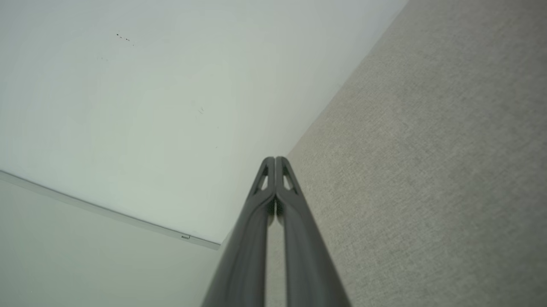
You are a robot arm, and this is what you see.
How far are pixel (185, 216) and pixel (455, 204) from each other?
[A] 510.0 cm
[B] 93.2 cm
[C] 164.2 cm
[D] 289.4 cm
[B] 93.2 cm

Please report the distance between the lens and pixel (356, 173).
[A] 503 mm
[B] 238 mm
[B] 238 mm

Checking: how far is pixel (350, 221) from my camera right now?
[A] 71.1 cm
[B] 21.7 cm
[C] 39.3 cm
[B] 21.7 cm

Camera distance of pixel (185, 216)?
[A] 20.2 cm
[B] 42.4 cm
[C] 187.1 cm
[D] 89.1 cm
[D] 89.1 cm

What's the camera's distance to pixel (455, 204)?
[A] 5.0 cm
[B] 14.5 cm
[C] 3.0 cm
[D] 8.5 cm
[B] 14.5 cm

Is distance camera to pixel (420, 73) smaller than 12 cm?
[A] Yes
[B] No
[B] No

